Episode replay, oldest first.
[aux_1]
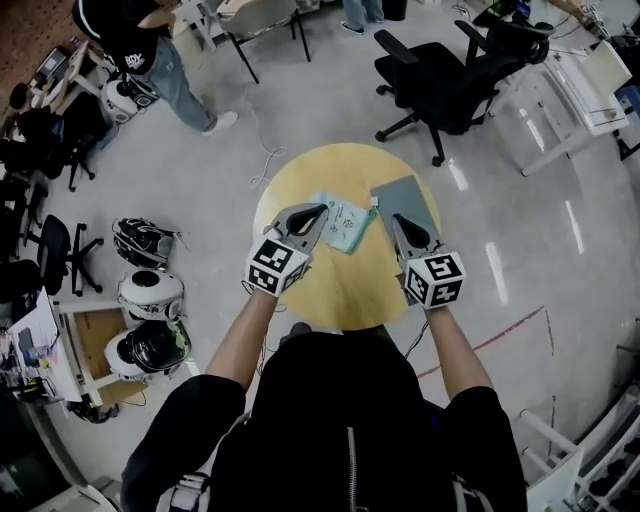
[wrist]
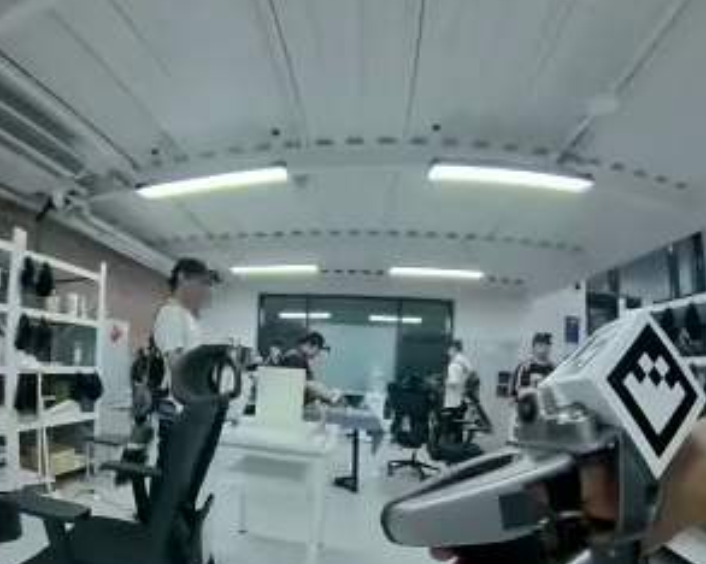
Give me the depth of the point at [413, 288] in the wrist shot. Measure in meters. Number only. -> 5.79
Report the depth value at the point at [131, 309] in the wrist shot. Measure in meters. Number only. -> 4.28
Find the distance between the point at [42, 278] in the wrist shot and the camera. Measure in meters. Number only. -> 2.08
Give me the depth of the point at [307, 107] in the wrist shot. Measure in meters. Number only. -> 2.73
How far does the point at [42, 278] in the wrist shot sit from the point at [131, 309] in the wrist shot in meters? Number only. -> 2.34
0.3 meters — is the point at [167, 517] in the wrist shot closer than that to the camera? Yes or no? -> no
